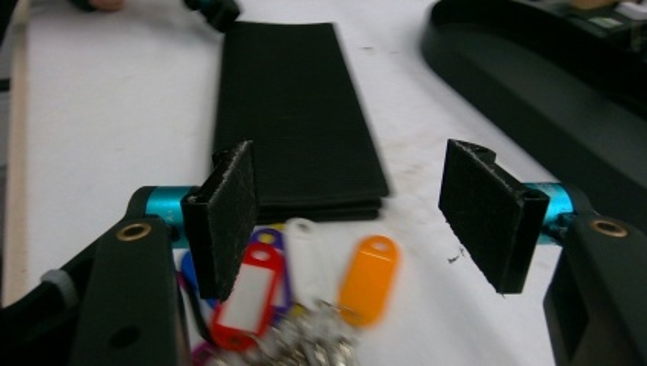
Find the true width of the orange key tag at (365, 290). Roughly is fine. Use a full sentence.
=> Edge to edge, the orange key tag at (365, 290) spans 2 centimeters.
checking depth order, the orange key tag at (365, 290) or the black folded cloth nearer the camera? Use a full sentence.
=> Out of the orange key tag at (365, 290) and the black folded cloth, closest to the camera is the orange key tag.
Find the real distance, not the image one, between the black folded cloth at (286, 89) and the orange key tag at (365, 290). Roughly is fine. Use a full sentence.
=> Between the black folded cloth at (286, 89) and the orange key tag at (365, 290), the distance is 14 centimeters.
